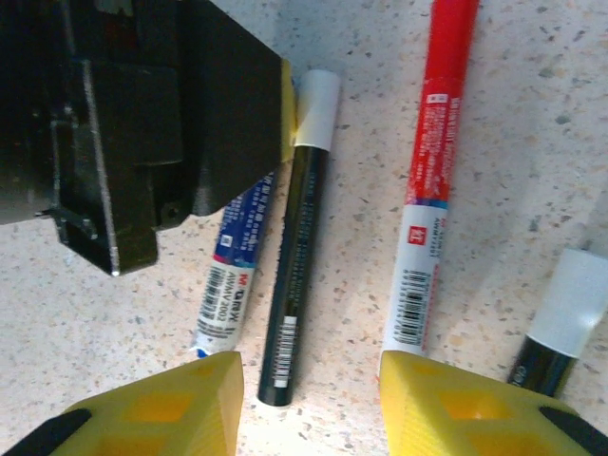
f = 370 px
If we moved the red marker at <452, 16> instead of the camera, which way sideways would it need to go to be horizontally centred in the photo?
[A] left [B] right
A
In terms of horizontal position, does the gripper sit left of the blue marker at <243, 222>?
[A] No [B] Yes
A
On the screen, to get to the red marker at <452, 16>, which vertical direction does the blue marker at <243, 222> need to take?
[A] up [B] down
A
